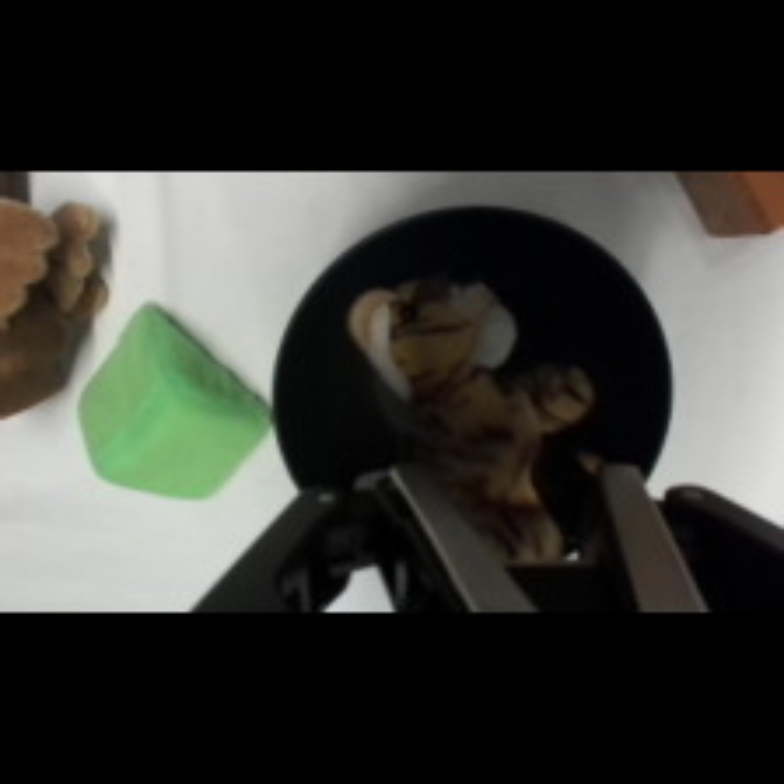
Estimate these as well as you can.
The estimated depth of the darker brown animal toy at (50, 299) from the camera is 22.4 centimetres.
To grasp the green block at (166, 404), the gripper must open about 9.7 centimetres.
The green block at (166, 404) is at a depth of 21.4 centimetres.
